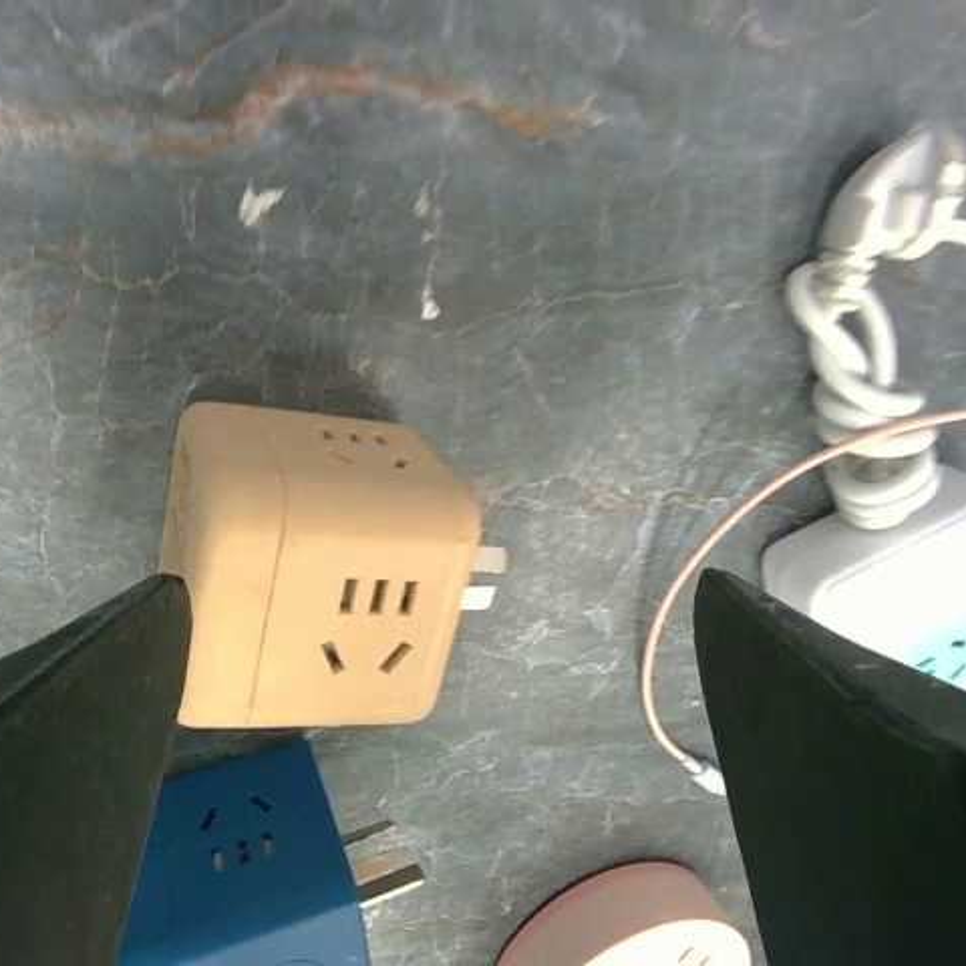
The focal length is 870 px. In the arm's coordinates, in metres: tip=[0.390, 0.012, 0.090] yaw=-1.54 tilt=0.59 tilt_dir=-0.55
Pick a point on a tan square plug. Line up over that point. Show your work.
Tan square plug: at (320, 518)
Going straight down, the gripper lands at: (395, 534)
Offset right in the image ≈ -0.014 m
Offset up in the image ≈ 0.005 m
Image right, in the arm's axes = (cos(yaw), sin(yaw)) = (cos(-1.54), sin(-1.54)) = (0.031, -1.000)
Image up, in the arm's axes = (-sin(yaw), cos(yaw)) = (1.000, 0.031)
Move = offset right × image right + offset up × image up = -0.014 × (0.031, -1.000) + 0.005 × (1.000, 0.031) = (0.005, 0.014) m
Goal = tip + move = (0.390, 0.012) + (0.005, 0.014) = (0.395, 0.026) m
Length of the move = √(0.005² + 0.014²) = 0.015 m
Already lined up (within 0.02 m)? 0.015 < 0.02, so yes
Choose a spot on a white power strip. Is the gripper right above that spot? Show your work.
White power strip: at (902, 588)
Going straight down, the gripper lands at: (395, 534)
Offset right in the image ≈ 0.174 m
Offset up in the image ≈ -0.062 m
Image right, in the arm's axes = (cos(yaw), sin(yaw)) = (cos(-1.54), sin(-1.54)) = (0.031, -1.000)
Image up, in the arm's axes = (-sin(yaw), cos(yaw)) = (1.000, 0.031)
Move = offset right × image right + offset up × image up = 0.174 × (0.031, -1.000) + (-0.062) × (1.000, 0.031) = (-0.057, -0.176) m
Goal = tip + move = (0.390, 0.012) + (-0.057, -0.176) = (0.333, -0.164) m
Length of the move = √((-0.057)² + (-0.176)²) = 0.185 m
Lined up (within 0.02 m)? 0.185 ≥ 0.02, so no
